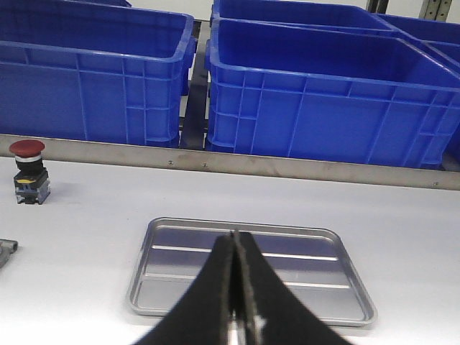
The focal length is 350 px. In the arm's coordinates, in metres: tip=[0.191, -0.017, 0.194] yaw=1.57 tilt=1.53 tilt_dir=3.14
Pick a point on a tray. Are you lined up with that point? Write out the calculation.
Tray: at (309, 258)
Where the gripper would land, going straight down: below the image
Error right in the image ≈ 0.104 m
Error up in the image ≈ 0.244 m
Image right, in the arm's axes = (cos(yaw), sin(yaw)) = (cos(1.57), sin(1.57)) = (0.001, 1.000)
Image up, in the arm's axes = (-sin(yaw), cos(yaw)) = (-1.000, 0.001)
Move = error right × image right + error up × image up = 0.104 × (0.001, 1.000) + 0.244 × (-1.000, 0.001) = (-0.244, 0.104) m
New position = tip + move = (0.191, -0.017) + (-0.244, 0.104) = (-0.053, 0.087) m
Distance to move = √((-0.244)² + 0.104²) = 0.265 m
Lined up (within 0.02 m)? 0.265 ≥ 0.02, so no
